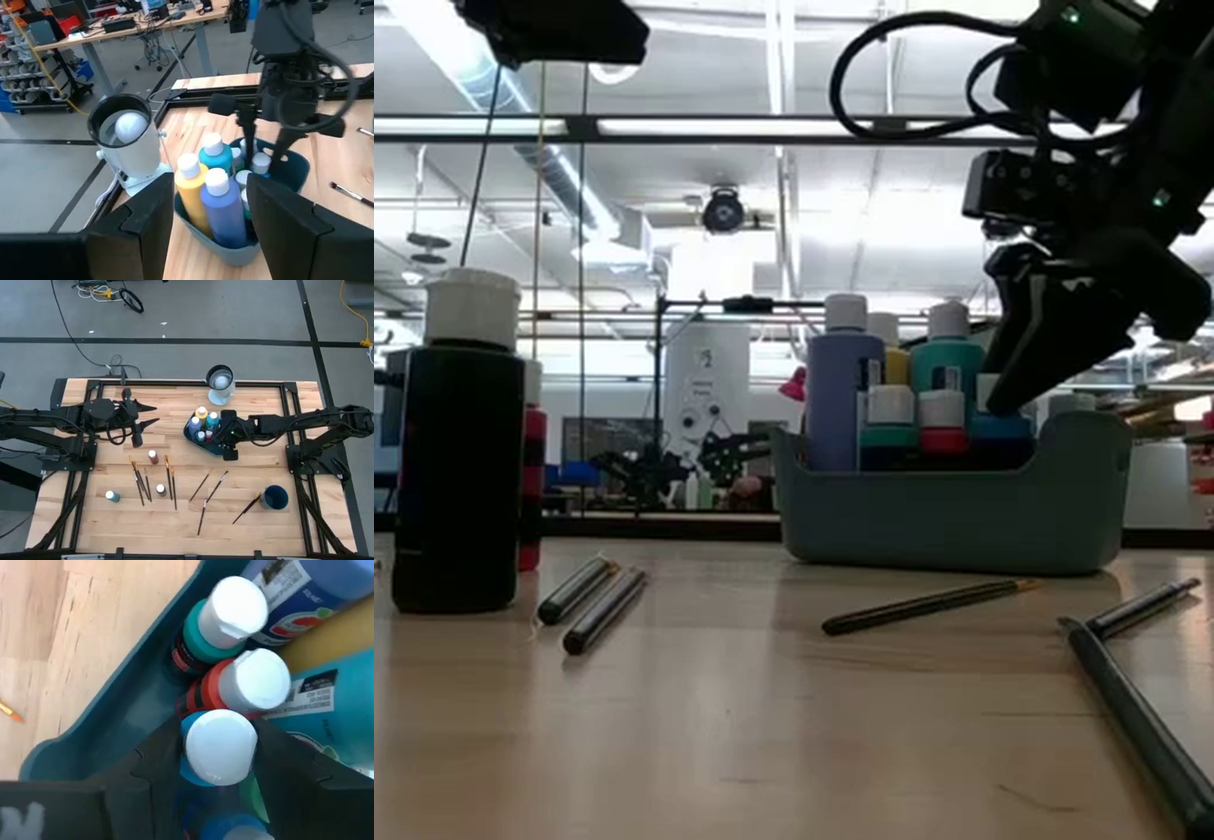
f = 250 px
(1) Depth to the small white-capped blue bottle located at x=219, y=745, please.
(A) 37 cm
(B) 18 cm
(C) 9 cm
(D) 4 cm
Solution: C
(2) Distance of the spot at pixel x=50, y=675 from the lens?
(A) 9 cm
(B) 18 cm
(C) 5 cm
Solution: B
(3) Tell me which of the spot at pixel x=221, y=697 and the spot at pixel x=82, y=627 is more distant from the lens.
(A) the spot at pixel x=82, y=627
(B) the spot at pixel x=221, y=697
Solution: A
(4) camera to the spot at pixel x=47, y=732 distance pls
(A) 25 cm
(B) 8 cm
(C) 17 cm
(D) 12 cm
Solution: C
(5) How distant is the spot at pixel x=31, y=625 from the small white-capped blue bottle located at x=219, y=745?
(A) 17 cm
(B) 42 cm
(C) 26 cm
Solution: A
